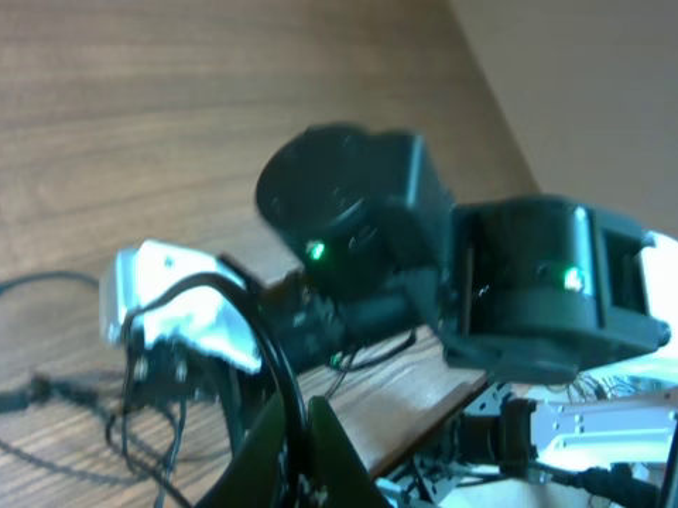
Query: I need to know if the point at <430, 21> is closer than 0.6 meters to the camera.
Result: No
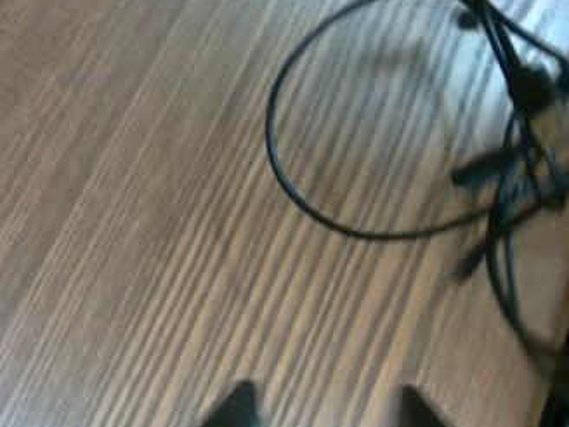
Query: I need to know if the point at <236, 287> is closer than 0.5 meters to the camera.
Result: Yes
